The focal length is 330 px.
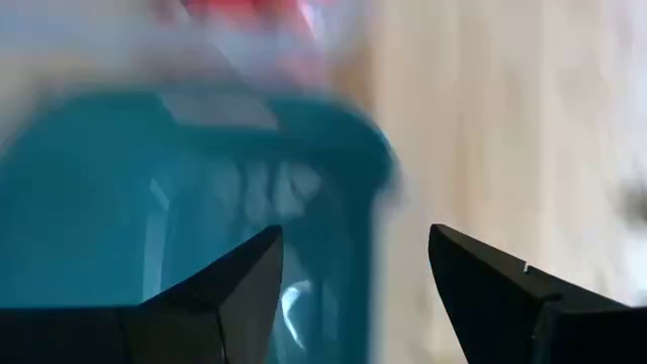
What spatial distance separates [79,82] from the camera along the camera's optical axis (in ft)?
0.885

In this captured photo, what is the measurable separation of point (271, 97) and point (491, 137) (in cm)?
19.5

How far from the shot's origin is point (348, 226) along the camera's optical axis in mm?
260

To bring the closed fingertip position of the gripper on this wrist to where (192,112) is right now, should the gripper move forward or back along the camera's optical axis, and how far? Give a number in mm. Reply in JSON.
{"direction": "forward", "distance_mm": 77}

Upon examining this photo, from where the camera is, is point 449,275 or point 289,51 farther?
point 289,51

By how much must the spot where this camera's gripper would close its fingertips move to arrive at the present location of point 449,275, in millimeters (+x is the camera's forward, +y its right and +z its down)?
(-19, 22, 7)

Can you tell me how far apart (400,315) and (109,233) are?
222 mm

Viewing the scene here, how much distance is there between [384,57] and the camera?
272 millimetres

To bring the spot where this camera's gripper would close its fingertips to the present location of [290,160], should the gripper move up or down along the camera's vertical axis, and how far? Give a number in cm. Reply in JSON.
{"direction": "up", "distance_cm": 3.6}

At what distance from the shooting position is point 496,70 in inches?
10.71

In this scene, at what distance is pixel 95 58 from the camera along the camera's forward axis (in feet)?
0.889

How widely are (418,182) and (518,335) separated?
208mm

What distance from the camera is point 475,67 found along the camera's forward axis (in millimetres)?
272

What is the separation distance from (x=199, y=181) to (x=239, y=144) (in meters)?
0.050

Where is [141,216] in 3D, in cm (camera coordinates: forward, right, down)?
(24.7, -14.3, 2.6)

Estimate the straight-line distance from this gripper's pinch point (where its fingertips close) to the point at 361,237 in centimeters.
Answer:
15.3

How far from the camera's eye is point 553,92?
271mm

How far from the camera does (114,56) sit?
27.1cm

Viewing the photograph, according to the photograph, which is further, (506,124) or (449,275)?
(506,124)

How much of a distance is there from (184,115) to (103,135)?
47mm

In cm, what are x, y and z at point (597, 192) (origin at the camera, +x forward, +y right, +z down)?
(26.6, 21.9, 0.8)

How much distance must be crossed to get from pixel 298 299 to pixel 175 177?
13.6 centimetres

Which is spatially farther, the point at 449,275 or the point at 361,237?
the point at 361,237

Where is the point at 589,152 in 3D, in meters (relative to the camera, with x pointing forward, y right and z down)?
(0.268, 0.214, -0.025)

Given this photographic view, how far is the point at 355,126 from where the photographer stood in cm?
15.5
